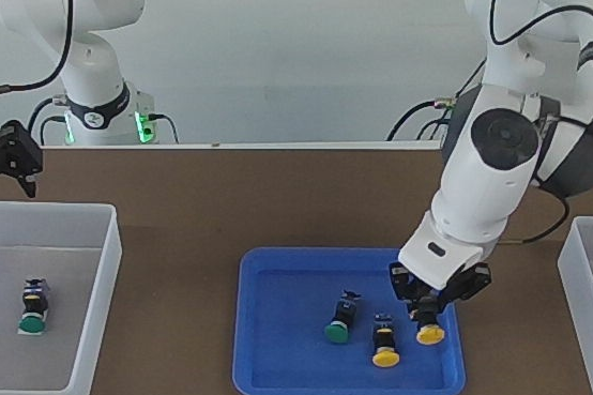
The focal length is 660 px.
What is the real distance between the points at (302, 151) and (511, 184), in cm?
63.8
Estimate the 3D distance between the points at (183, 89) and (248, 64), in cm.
20.8
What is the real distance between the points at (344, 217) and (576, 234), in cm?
37.7
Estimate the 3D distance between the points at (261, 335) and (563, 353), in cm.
45.7
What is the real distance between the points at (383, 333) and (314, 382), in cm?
12.8
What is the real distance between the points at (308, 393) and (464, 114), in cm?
43.9
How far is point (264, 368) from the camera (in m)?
0.969
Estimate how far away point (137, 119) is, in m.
1.341
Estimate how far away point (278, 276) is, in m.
1.071
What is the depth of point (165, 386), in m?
0.951
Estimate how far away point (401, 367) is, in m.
0.974
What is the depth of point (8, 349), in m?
0.979
